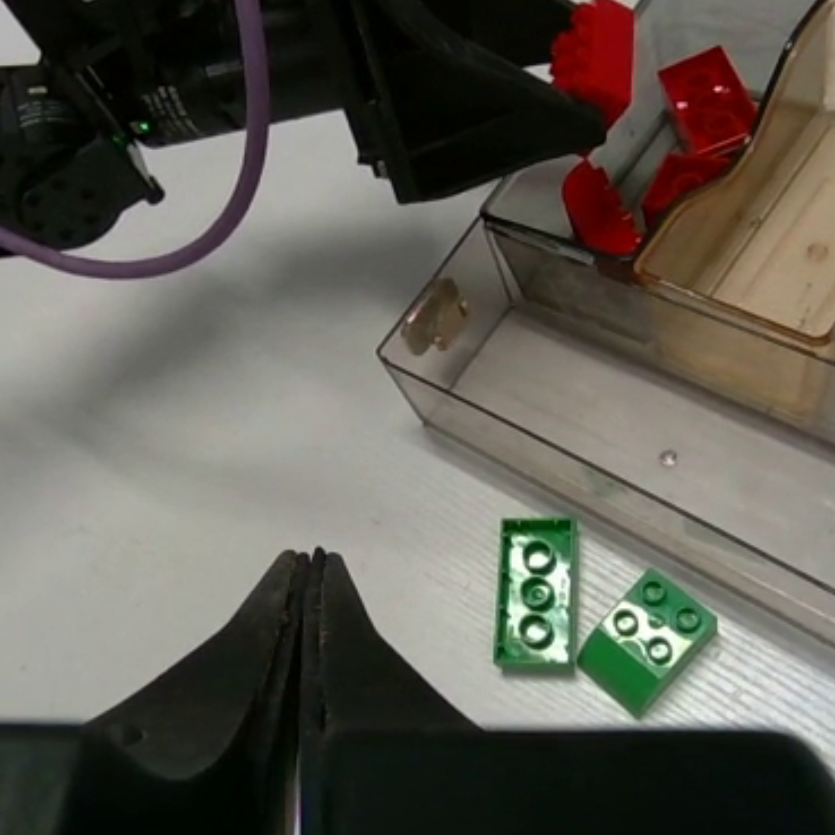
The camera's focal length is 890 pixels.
> More than 6 cm wide: is that true of the small green lego at (657,627)? Return a boolean.
false
> Along its longest axis, how long is the small green lego at (657,627) in centimeters? Reply in plain English.
Best guess, 4.9 cm.
> Guess how far the small green lego at (657,627) is from the lens. Report lengths in centimeters. Reply in plain English.
About 33.9 cm.
